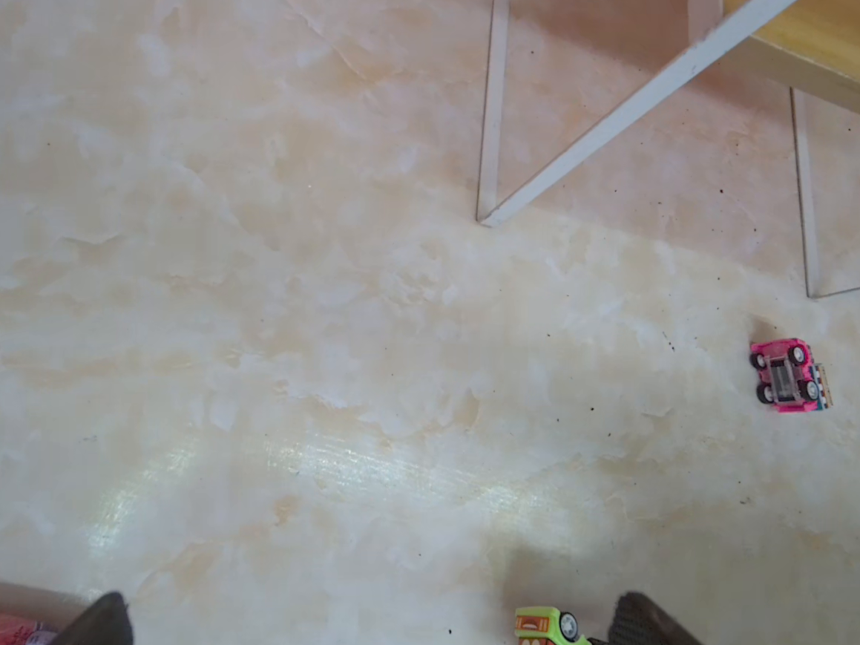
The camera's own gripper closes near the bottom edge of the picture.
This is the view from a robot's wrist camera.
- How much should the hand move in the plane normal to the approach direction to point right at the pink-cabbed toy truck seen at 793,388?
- Go 28.2 centimetres to the right and 9.5 centimetres down.
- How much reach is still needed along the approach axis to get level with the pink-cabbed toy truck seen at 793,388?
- 22.0 centimetres.
